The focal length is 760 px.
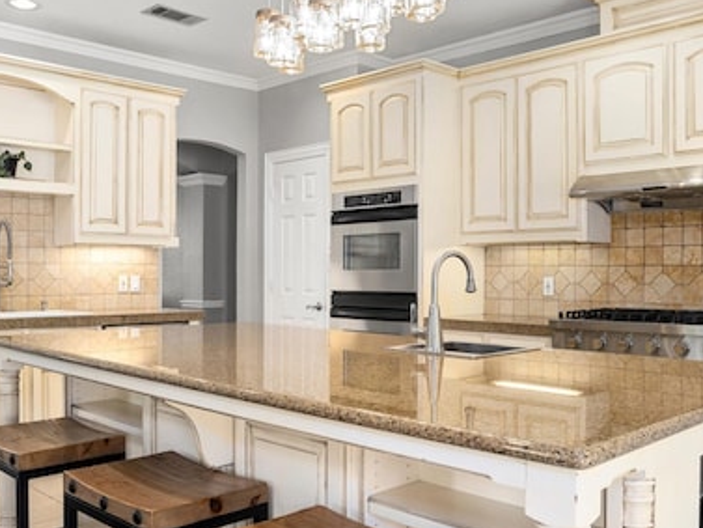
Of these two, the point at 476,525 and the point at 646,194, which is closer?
the point at 476,525

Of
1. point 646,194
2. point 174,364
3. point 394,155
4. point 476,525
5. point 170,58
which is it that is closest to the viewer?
point 476,525

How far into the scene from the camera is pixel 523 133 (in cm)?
436

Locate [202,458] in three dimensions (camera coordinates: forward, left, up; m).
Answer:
(2.18, 0.43, -0.56)

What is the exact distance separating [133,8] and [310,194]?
186cm

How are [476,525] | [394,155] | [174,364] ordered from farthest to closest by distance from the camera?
[394,155], [174,364], [476,525]

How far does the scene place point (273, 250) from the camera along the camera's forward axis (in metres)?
6.00

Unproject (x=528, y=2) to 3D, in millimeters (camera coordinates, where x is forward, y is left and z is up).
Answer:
(4347, -998, 1468)

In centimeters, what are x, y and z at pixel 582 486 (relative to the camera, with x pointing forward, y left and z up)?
(117, -36, -34)

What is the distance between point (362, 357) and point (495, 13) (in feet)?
9.89

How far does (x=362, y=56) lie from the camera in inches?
210

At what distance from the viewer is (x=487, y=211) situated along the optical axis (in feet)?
14.9

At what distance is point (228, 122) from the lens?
597 cm

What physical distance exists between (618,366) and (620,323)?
166cm

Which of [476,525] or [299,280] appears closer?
[476,525]

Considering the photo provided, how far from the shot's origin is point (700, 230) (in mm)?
3993

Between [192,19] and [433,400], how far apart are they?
3814mm

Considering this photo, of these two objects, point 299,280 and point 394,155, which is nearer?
point 394,155

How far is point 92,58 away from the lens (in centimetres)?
523

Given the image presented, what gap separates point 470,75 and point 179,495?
134 inches

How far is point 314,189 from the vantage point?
5729 millimetres

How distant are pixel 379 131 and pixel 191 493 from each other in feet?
10.5

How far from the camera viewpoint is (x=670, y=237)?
4107 mm
